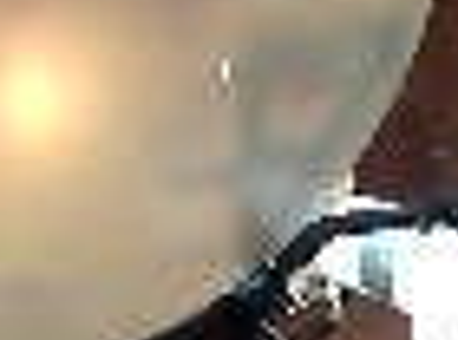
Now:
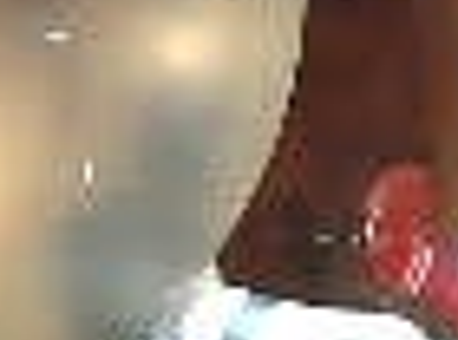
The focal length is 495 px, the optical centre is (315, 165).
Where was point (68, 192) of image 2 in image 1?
[199, 90]
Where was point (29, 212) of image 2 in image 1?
[155, 113]
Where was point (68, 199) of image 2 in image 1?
[199, 97]
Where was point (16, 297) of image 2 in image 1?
[141, 207]
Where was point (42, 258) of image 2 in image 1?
[170, 164]
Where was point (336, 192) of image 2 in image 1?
[455, 104]
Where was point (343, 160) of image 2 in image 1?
out of view
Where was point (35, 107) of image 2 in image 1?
out of view
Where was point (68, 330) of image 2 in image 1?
[197, 242]
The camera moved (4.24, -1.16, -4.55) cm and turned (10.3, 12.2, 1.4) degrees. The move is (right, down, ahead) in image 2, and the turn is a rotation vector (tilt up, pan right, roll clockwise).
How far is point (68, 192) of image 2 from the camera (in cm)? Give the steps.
Same point in image 1: (199, 90)
Lens distortion: too large to triangulate
Estimated depth ≈ 39.2 cm
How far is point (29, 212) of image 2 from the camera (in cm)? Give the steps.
Same point in image 1: (155, 113)
Lens distortion: too large to triangulate
Estimated depth ≈ 36.5 cm
